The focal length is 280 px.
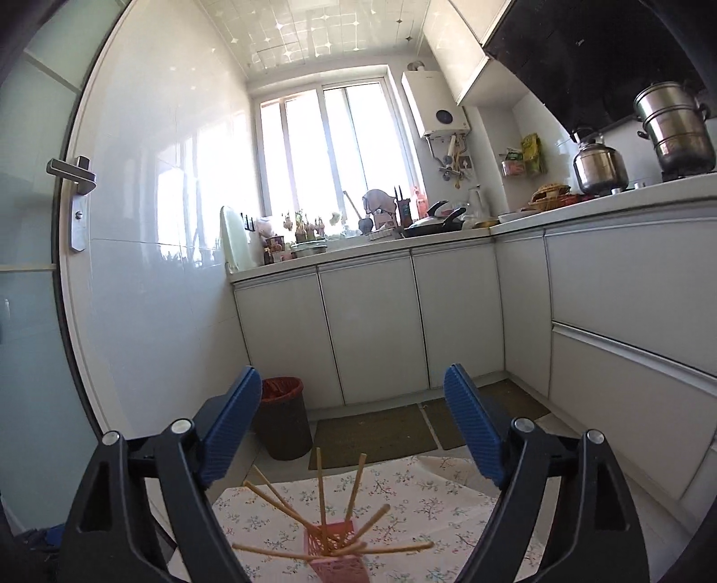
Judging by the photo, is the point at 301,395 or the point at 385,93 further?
the point at 385,93

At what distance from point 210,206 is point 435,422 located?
1.359m

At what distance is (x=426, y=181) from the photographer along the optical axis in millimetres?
1669

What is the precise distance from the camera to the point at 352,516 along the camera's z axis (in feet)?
1.295

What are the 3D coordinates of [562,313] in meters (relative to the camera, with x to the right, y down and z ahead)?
(0.697, 0.059, 0.730)

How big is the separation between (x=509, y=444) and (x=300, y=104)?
2340 mm

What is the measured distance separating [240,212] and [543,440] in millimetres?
1573

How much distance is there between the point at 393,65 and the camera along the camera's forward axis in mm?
1543

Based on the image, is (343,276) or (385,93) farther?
(385,93)

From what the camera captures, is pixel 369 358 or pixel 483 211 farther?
pixel 483 211

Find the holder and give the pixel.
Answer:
(334,554)

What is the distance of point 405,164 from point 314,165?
642 millimetres

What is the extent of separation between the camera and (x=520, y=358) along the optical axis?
1.058 meters

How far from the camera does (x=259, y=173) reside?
1772mm

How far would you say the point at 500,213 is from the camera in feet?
4.790

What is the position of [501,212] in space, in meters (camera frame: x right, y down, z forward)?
(0.892, -0.506, 1.448)

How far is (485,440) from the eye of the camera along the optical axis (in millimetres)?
74

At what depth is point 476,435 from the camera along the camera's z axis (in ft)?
0.267
